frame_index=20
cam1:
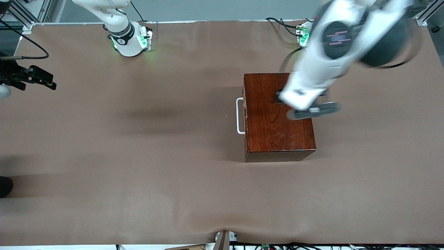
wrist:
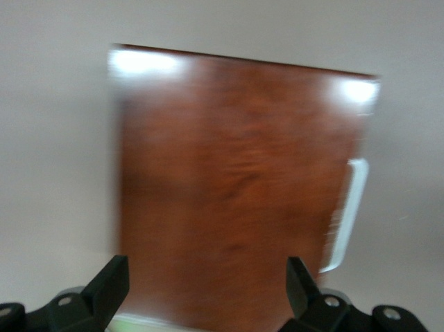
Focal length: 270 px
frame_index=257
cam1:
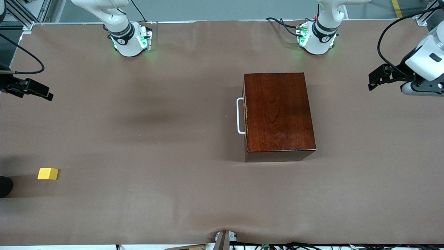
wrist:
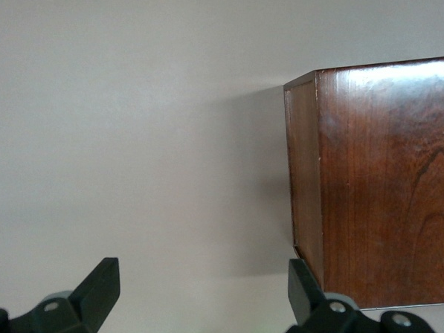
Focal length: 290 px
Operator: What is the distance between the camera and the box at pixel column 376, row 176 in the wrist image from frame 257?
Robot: approx. 38.2cm
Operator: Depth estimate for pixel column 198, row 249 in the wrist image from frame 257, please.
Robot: approx. 63.5cm
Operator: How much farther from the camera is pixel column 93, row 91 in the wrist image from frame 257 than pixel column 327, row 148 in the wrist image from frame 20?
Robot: 30.1cm
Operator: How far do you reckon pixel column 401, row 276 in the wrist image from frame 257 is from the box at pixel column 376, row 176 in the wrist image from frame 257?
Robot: approx. 15.3cm
